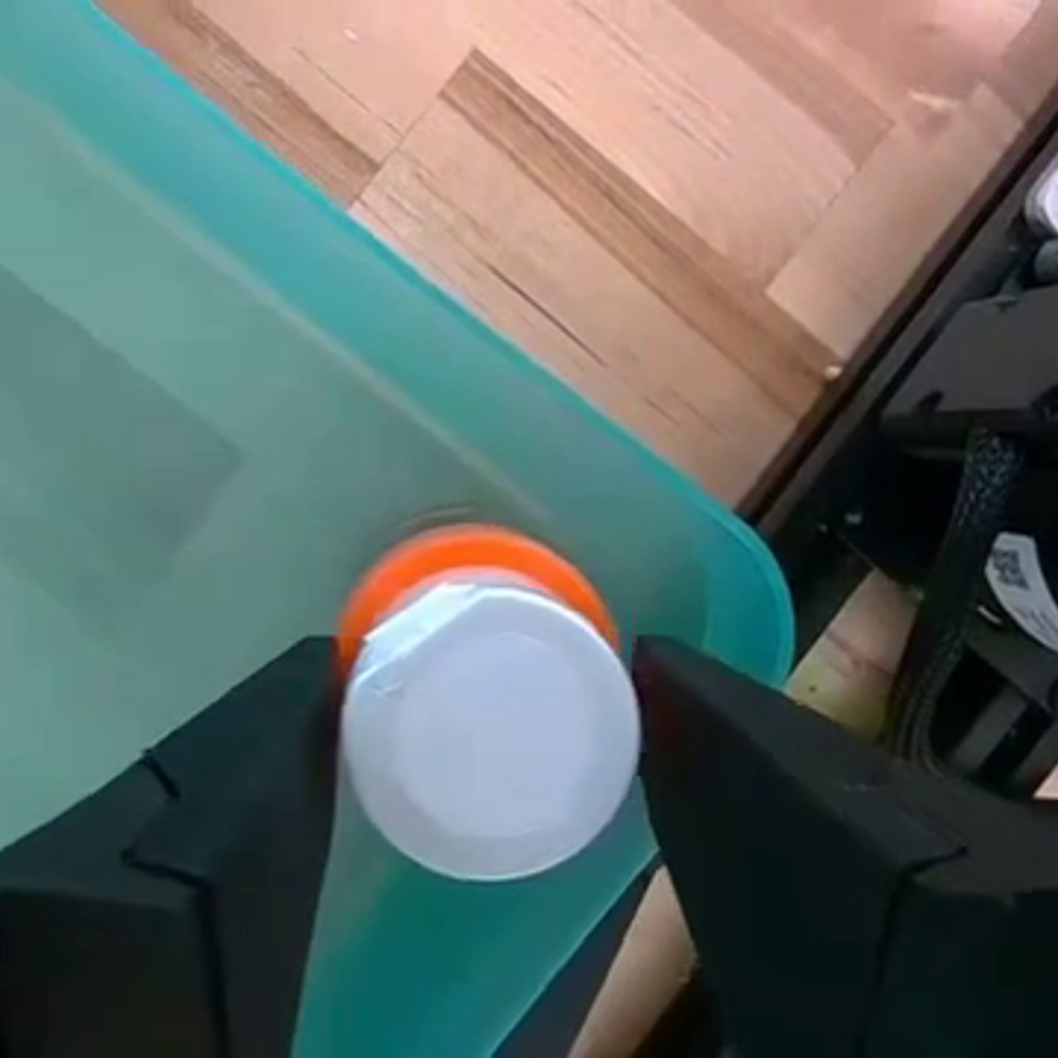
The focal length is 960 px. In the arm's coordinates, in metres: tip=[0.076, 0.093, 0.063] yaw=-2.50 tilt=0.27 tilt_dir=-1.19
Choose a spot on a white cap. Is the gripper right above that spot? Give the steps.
White cap: pixel (489, 706)
Spot straight below the gripper: (508, 684)
Error right in the image ≈ -0.005 m
Error up in the image ≈ 0.004 m
Image right, in the arm's axes = (cos(yaw), sin(yaw)) = (cos(-2.50), sin(-2.50)) = (-0.801, -0.598)
Image up, in the arm's axes = (-sin(yaw), cos(yaw)) = (0.598, -0.801)
Move = error right · image right + error up · image up = -0.005 · (-0.801, -0.598) + 0.004 · (0.598, -0.801) = (0.006, 0.000) m
Goal = tip + move = (0.076, 0.093) + (0.006, 0.000) = (0.082, 0.093) m
Distance to move = √(0.006² + 0.000²) = 0.006 m
Lined up (within 0.02 m)? 0.006 < 0.02, so yes
